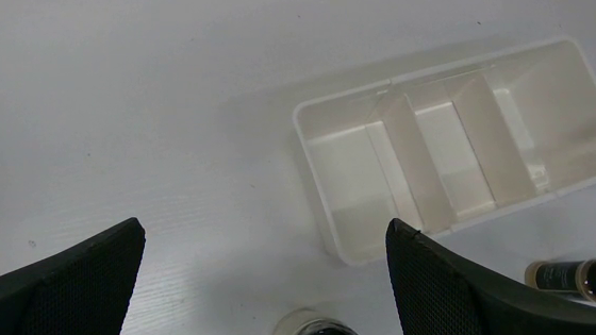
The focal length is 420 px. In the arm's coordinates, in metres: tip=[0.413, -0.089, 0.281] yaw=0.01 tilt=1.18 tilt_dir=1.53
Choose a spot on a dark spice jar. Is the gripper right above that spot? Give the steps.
Dark spice jar: pixel (592, 280)
Going straight down, the gripper lands at: (240, 275)
Error right in the image: about 0.296 m
Error up in the image: about -0.005 m
Image right, in the arm's axes = (cos(yaw), sin(yaw)) = (cos(0.01), sin(0.01)) = (1.000, 0.010)
Image up, in the arm's axes = (-sin(yaw), cos(yaw)) = (-0.010, 1.000)
Move = error right * image right + error up * image up = 0.296 * (1.000, 0.010) + (-0.005) * (-0.010, 1.000) = (0.296, -0.002) m
Target = tip + move = (0.413, -0.089) + (0.296, -0.002) = (0.709, -0.091) m
Distance to move = sqrt(0.296^2 + (-0.002)^2) = 0.296 m
Lined up (within 0.02 m)? 0.296 >= 0.02, so no
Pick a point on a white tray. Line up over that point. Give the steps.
White tray: pixel (445, 148)
Going straight down, the gripper lands at: (240, 275)
Error right in the image: about 0.217 m
Error up in the image: about 0.139 m
Image right, in the arm's axes = (cos(yaw), sin(yaw)) = (cos(0.01), sin(0.01)) = (1.000, 0.010)
Image up, in the arm's axes = (-sin(yaw), cos(yaw)) = (-0.010, 1.000)
Move = error right * image right + error up * image up = 0.217 * (1.000, 0.010) + 0.139 * (-0.010, 1.000) = (0.216, 0.141) m
Target = tip + move = (0.413, -0.089) + (0.216, 0.141) = (0.629, 0.052) m
Distance to move = sqrt(0.216^2 + 0.141^2) = 0.258 m
Already lined up (within 0.02 m)? 0.258 >= 0.02, so no
